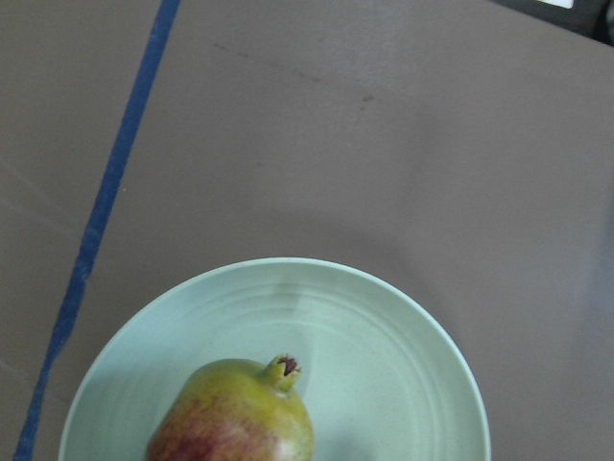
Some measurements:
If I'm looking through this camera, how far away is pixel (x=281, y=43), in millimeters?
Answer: It's 262 millimeters away.
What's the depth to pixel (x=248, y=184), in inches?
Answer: Somewhere near 10.3 inches.
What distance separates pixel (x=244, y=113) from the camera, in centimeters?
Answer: 26.1 centimeters.
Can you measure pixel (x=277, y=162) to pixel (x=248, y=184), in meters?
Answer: About 0.021 meters.
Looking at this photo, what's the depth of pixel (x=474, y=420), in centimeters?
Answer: Looks like 24.5 centimeters.
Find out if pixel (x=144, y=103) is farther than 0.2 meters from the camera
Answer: Yes
